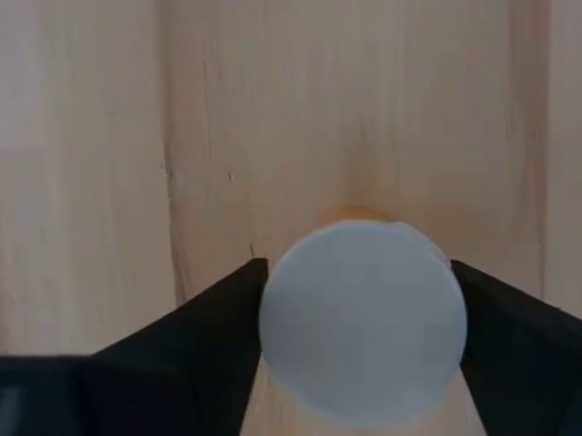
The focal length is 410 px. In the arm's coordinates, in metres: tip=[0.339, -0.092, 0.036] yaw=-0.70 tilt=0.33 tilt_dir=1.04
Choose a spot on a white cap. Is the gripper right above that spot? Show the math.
White cap: pixel (362, 310)
Spot straight below the gripper: (362, 283)
Error right in the image ~ -0.001 m
Error up in the image ~ -0.002 m
Image right, in the arm's axes = (cos(yaw), sin(yaw)) = (cos(-0.70), sin(-0.70)) = (0.765, -0.644)
Image up, in the arm's axes = (-sin(yaw), cos(yaw)) = (0.644, 0.765)
Move = error right * image right + error up * image up = -0.001 * (0.765, -0.644) + (-0.002) * (0.644, 0.765) = (-0.002, -0.001) m
New position = tip + move = (0.339, -0.092) + (-0.002, -0.001) = (0.337, -0.093) m
Distance to move = sqrt((-0.002)**2 + (-0.001)**2) = 0.002 m
Lined up (within 0.02 m)? 0.002 < 0.02, so yes
